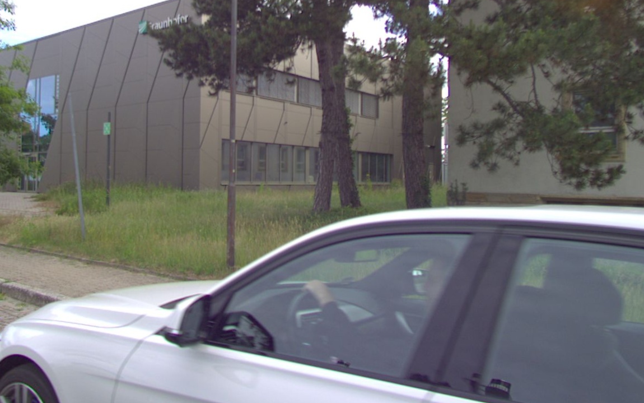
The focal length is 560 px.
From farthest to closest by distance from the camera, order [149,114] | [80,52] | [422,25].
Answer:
[80,52] > [149,114] > [422,25]

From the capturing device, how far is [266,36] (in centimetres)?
1245

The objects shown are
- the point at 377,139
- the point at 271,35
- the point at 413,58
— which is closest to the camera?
the point at 413,58

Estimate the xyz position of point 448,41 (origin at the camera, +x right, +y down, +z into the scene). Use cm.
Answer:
(225, -282, 1035)

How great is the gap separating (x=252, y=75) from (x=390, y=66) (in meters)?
3.49

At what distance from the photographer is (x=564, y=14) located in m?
11.1

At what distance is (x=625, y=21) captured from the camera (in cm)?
1373

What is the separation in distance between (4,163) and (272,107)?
1723 cm

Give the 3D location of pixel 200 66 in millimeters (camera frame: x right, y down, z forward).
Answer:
(-2750, -2981, 12293)

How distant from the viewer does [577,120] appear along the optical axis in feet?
32.9

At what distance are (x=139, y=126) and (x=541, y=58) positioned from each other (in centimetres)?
2267

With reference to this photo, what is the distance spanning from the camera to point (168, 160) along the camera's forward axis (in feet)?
88.2

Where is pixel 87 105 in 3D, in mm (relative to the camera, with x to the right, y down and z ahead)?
(-13607, -5359, 30701)

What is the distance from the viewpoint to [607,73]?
38.5 feet

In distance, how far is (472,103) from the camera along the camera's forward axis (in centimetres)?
1886

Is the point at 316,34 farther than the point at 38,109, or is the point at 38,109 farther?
the point at 38,109

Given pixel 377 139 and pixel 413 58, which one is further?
pixel 377 139

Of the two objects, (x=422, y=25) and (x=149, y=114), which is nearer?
(x=422, y=25)

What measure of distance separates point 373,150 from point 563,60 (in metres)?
29.1

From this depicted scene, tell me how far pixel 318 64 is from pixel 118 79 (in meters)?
17.5

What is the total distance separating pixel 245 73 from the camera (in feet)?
38.8

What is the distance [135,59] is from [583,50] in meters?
23.5

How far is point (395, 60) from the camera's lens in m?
9.64
